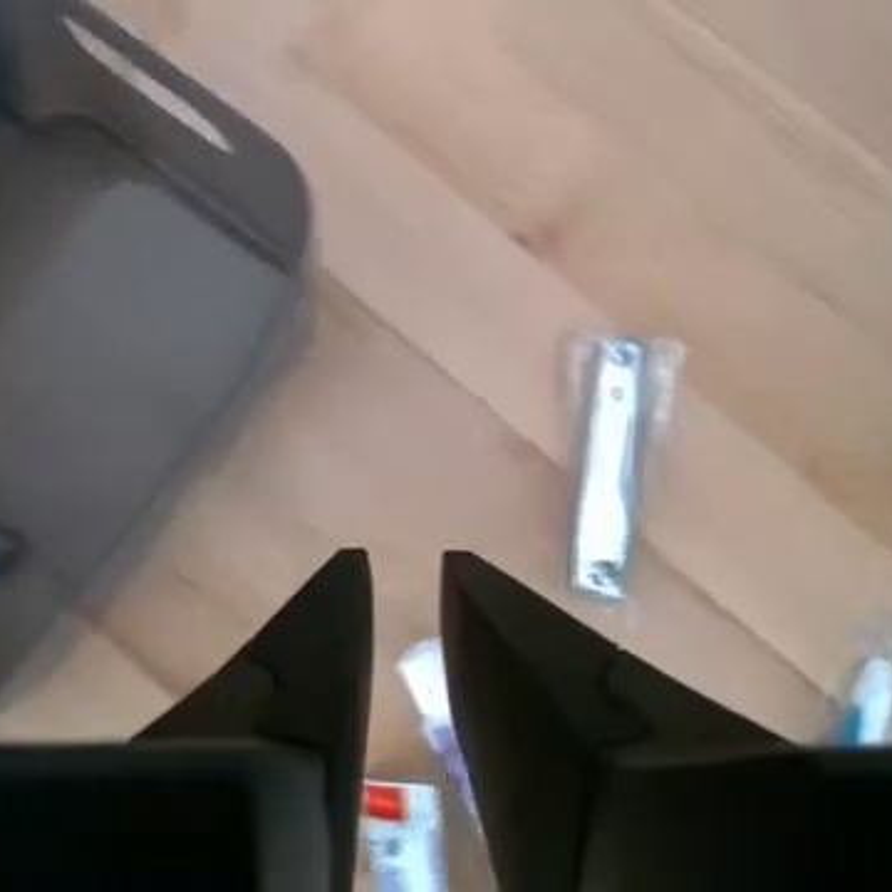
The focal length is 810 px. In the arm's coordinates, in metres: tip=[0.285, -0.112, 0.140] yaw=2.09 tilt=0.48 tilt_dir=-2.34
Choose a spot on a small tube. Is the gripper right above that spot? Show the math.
Small tube: at (402, 806)
Going straight down, the gripper lands at: (438, 567)
Error right in the picture ≈ -0.011 m
Error up in the picture ≈ -0.070 m
Picture right, in the arm's axes = (cos(yaw), sin(yaw)) = (cos(2.09), sin(2.09)) = (-0.496, 0.868)
Picture up, in the arm's axes = (-sin(yaw), cos(yaw)) = (-0.868, -0.496)
Move = error right × picture right + error up × picture up = -0.011 × (-0.496, 0.868) + (-0.070) × (-0.868, -0.496) = (0.066, 0.025) m
New position = tip + move = (0.285, -0.112) + (0.066, 0.025) = (0.351, -0.087) m
Distance to move = √(0.066² + 0.025²) = 0.071 m
Lined up (within 0.02 m)? 0.071 ≥ 0.02, so no
